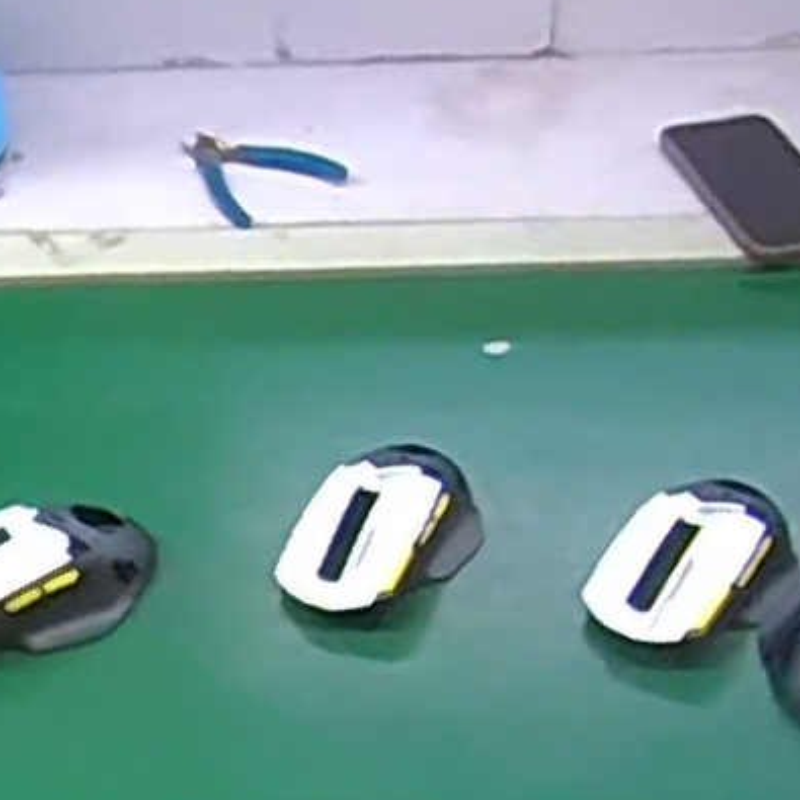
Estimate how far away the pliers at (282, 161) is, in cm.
101.0
